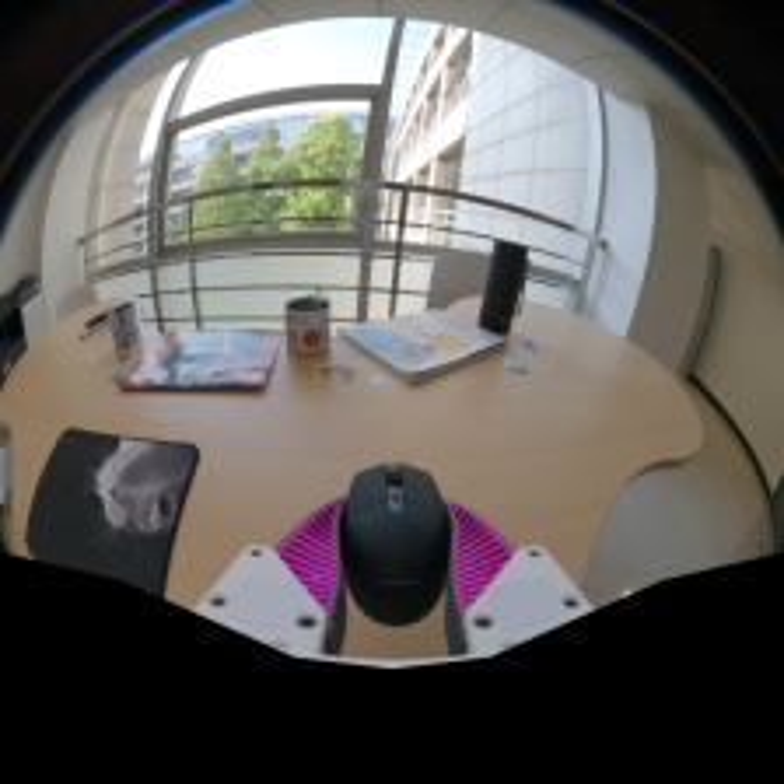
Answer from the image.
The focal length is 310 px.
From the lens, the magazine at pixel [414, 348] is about 519 mm away.
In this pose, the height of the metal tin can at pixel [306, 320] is 83 mm.
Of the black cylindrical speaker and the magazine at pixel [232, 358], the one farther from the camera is the black cylindrical speaker.
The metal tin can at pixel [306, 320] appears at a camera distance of 430 mm.
